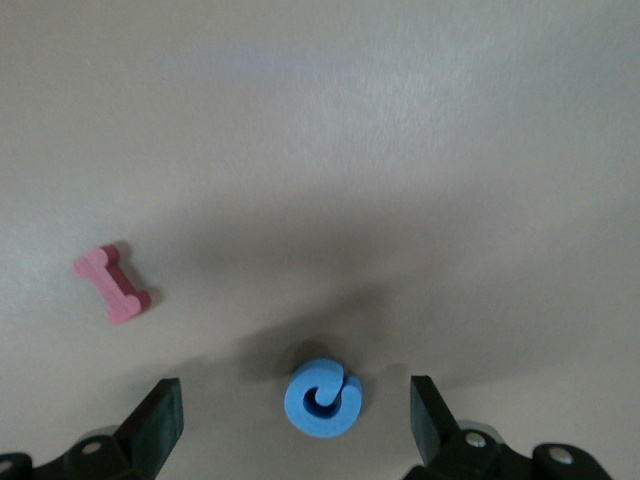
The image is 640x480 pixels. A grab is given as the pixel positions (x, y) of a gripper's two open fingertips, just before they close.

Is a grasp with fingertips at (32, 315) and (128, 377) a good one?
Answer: No

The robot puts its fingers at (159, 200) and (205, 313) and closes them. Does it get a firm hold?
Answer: No

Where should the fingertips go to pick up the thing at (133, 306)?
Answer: [[65, 230], [161, 336]]

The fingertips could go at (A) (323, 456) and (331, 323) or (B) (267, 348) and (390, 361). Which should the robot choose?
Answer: A

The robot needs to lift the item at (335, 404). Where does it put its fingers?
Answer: [[264, 385], [385, 398]]

